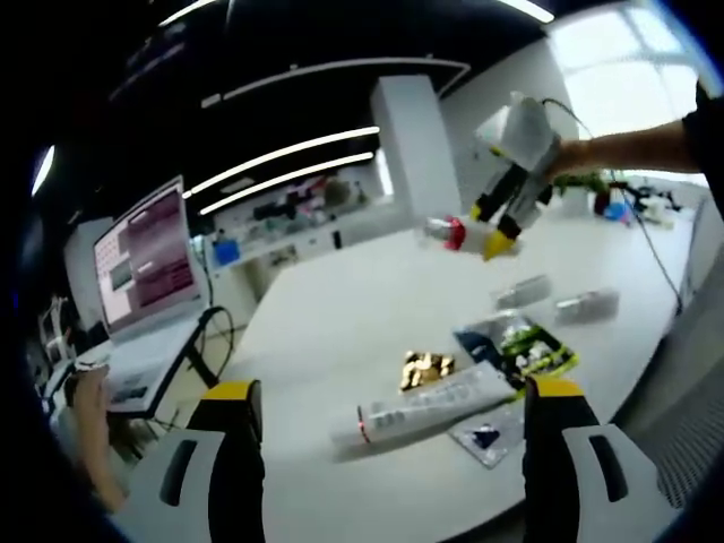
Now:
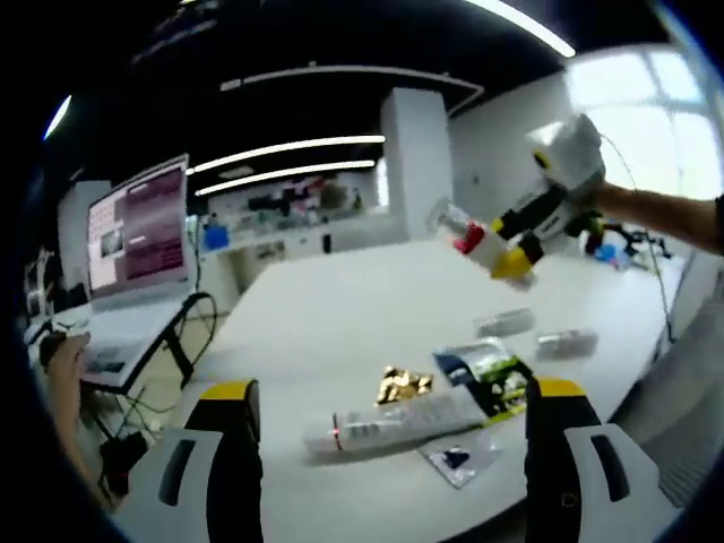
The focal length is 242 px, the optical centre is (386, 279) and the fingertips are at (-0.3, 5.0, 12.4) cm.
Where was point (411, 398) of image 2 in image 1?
[434, 381]
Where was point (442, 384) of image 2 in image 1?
[465, 362]
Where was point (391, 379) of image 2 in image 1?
[413, 364]
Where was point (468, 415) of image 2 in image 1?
[495, 391]
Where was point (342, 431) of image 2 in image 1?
[367, 423]
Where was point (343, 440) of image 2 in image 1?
[369, 432]
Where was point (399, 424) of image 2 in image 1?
[425, 409]
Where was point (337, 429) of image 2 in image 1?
[362, 421]
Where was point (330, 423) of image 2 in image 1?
[355, 416]
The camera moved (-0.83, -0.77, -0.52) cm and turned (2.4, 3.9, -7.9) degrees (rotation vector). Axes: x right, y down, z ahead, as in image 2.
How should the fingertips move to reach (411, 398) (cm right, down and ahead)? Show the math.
Same point in image 1: (434, 381)
Lens distortion: small
Corrected for the turn = (434, 381) rotated by (-2.4, -3.9, 7.9) degrees = (403, 397)
Disparity in x = 403 - 411 = -8 px, too small to triangulate
Depth ~ 25.3 cm
Right of the camera ~ 2.8 cm
Down from the camera ~ 13.7 cm
Offset = (right, down, depth) - fingertips = (2.8, 13.7, 25.3) - (-0.3, 5.0, 12.4) = (3.1, 8.7, 12.9) cm
Between the fingers? no
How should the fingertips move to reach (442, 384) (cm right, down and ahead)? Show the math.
Same point in image 1: (465, 362)
Lens distortion: small
Corrected for the turn = (465, 362) rotated by (-2.4, -3.9, 7.9) degrees = (436, 381)
Disparity in x = 436 - 442 = -6 px, too small to triangulate
Depth ~ 28.0 cm
Right of the camera ~ 7.1 cm
Down from the camera ~ 13.2 cm
Offset = (right, down, depth) - fingertips = (7.1, 13.2, 28.0) - (-0.3, 5.0, 12.4) = (7.4, 8.2, 15.6) cm
Between the fingers? no
